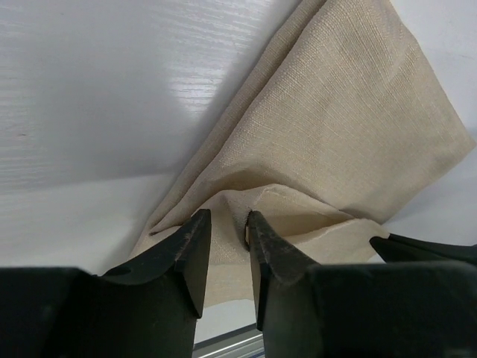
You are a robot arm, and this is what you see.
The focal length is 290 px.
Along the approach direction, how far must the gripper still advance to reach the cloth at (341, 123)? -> 6.4cm
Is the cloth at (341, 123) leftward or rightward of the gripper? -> right
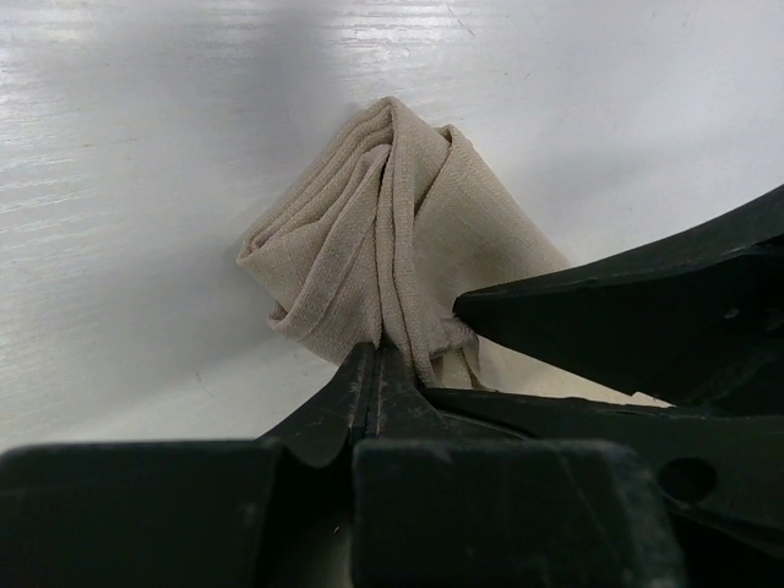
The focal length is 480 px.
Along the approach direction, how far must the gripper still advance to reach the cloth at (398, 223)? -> 2.3cm
